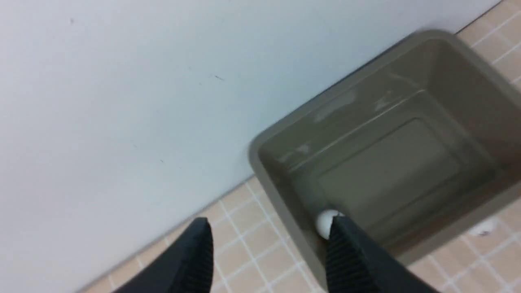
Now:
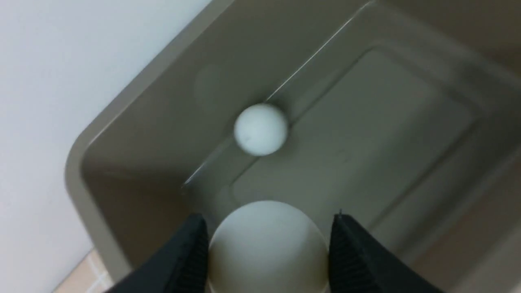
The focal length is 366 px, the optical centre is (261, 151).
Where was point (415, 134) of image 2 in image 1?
[430, 171]
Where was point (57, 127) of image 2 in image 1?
[251, 128]
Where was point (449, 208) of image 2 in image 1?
[440, 213]
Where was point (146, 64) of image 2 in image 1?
[298, 103]
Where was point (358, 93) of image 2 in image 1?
[402, 142]
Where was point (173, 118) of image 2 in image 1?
[302, 134]
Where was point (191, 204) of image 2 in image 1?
[293, 183]
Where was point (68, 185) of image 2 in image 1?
[250, 159]
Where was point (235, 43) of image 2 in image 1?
[346, 102]
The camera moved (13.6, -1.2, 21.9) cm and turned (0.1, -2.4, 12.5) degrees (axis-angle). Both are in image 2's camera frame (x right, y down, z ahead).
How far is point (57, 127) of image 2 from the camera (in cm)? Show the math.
Same point in image 1: (251, 128)
Lens distortion: small
Corrected for the turn = (251, 128) rotated by (-0.1, 2.4, -12.5) degrees = (262, 130)
Parallax in x = 262 - 57 = 205 px
Pixels from centre = 262 - 261 = 1 px
Depth = (focal length * move right - pixels from centre * move ahead) / parallax = (366 * 13.6 - 1 * 21.9) / 205 = (4977.6 - 21.9) / 205 = 4955.7 / 205 = 24.2 cm
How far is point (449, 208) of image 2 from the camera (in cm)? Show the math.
Same point in image 1: (440, 213)
Lens distortion: small
Corrected for the turn = (440, 213) rotated by (-0.1, 2.4, -12.5) degrees = (469, 172)
Parallax in y = 172 - 208 = -36 px
Pixels from centre = 172 - 151 = 21 px
Depth = (focal length * move down - pixels from centre * move ahead) / parallax = (366 * (-1.2) - 21 * 21.9) / (-36) = (-439.2 - 459.9) / (-36) = -899.1 / (-36) = 25.0 cm
